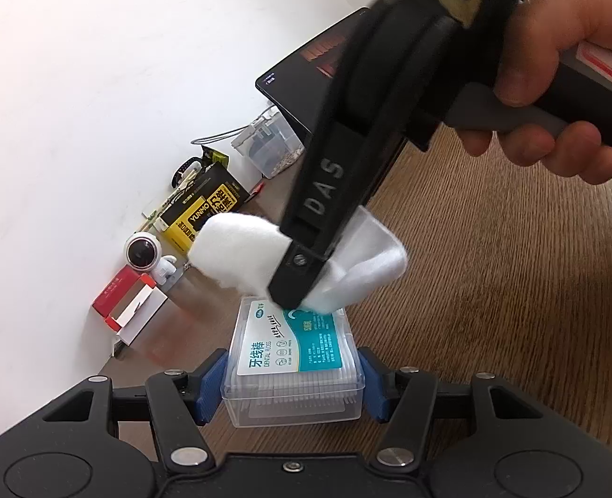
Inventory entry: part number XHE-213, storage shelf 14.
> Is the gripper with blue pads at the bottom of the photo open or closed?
It is partly open, with its jaws on either side of a box.
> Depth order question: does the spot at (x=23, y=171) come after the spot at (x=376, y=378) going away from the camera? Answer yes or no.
Yes
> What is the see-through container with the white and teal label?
It is a plastic box of dental floss picks.
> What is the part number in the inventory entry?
The part number is XHE-213.
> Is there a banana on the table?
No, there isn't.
